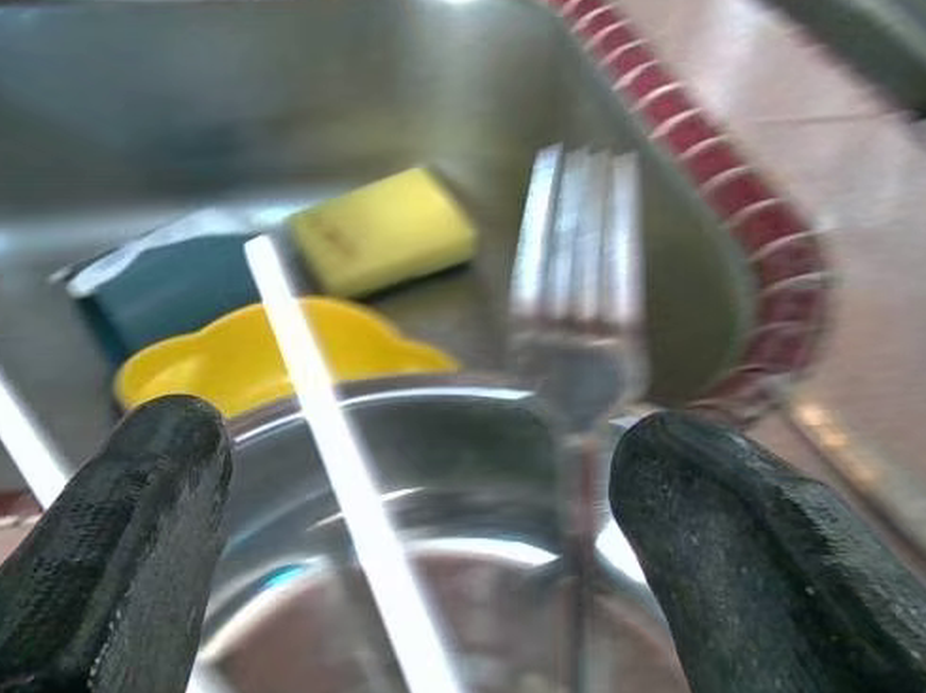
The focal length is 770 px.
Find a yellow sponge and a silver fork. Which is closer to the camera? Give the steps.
Yellow sponge: at (397, 229), depth ≈ 44.2 cm
Silver fork: at (579, 265), depth ≈ 15.2 cm
Compare the depths: 15.2 < 44.2
Closer: silver fork
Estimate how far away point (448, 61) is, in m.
0.41
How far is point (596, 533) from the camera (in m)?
0.13
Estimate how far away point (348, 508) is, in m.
0.13
